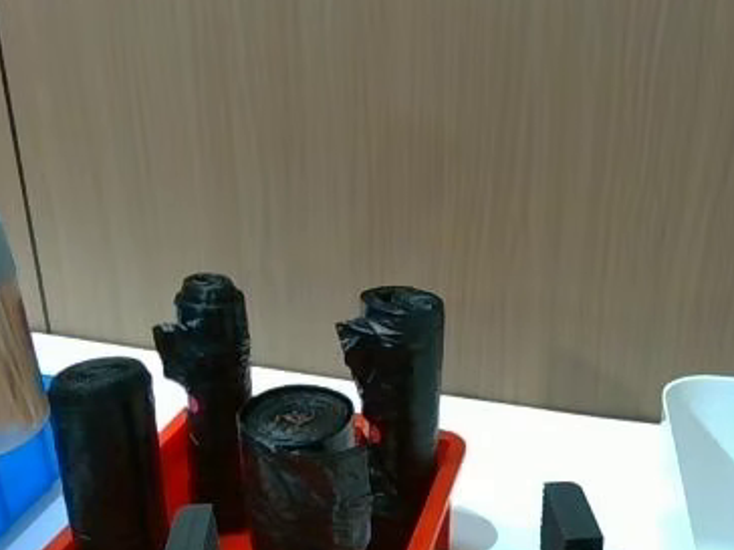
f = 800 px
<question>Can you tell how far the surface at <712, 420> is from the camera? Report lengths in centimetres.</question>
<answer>Approximately 44.2 centimetres.</answer>
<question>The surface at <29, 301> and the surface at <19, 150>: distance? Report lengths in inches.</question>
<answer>Around 5.9 inches, point to point.</answer>
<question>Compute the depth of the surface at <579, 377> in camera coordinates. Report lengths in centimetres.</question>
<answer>Approximately 61.8 centimetres.</answer>
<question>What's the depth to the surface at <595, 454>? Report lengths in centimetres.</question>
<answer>About 57.7 centimetres from the camera.</answer>
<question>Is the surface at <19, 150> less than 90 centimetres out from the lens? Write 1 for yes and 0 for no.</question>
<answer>1</answer>
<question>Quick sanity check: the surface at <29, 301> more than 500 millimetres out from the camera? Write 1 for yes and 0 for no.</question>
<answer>1</answer>
